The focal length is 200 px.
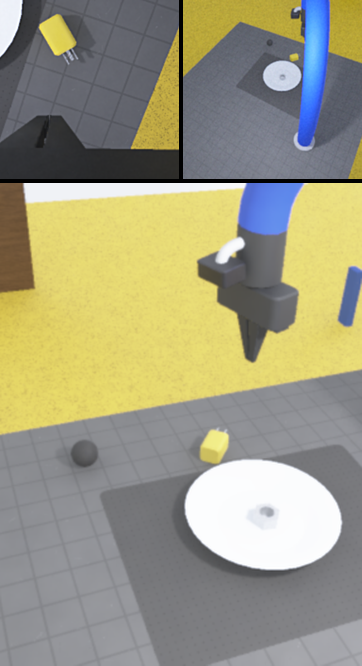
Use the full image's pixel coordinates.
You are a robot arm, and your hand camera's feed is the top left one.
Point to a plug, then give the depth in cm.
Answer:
(58, 36), 23.7 cm

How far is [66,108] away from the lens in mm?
297

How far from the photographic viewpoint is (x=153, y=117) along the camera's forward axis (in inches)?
52.79

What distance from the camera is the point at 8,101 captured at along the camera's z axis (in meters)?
0.284

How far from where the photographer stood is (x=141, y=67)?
29.3 cm

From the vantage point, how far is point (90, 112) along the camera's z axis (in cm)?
30.3

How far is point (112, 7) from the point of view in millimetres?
265

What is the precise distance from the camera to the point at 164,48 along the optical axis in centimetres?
28.9
